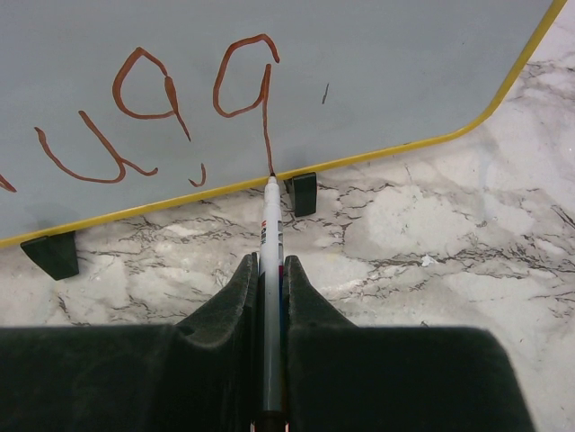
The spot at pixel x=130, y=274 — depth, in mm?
203

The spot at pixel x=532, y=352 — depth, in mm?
200

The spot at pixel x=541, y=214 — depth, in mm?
221

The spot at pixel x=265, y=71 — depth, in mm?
138

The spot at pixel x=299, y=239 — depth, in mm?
211

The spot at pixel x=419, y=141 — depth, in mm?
204

